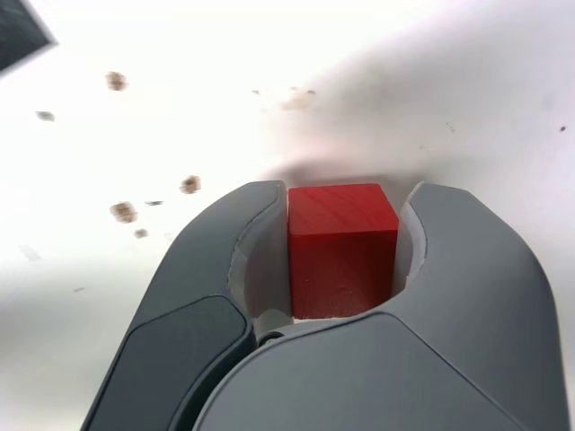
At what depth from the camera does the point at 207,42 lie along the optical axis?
144mm

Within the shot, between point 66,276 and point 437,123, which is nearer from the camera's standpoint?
point 437,123

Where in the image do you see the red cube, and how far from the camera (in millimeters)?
[341, 251], 117 millimeters

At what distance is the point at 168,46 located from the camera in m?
0.145

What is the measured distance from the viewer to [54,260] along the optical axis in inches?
7.72

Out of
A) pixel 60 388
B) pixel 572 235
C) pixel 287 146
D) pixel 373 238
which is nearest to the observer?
pixel 373 238

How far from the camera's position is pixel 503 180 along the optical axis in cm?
17.5

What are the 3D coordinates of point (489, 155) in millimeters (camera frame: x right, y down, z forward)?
(99, -29, 168)

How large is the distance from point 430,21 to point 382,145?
0.177 ft

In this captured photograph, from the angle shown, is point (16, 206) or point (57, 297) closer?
point (16, 206)

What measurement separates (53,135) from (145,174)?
44 mm

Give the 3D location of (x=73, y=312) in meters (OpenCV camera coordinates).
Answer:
(-0.131, 0.060, 0.215)

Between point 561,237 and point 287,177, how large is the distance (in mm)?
155

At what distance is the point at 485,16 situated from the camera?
0.141 metres

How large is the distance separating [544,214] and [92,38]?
0.760ft

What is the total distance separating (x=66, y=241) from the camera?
0.624 feet

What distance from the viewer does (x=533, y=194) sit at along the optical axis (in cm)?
17.8

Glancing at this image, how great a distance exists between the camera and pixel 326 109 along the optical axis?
0.517ft
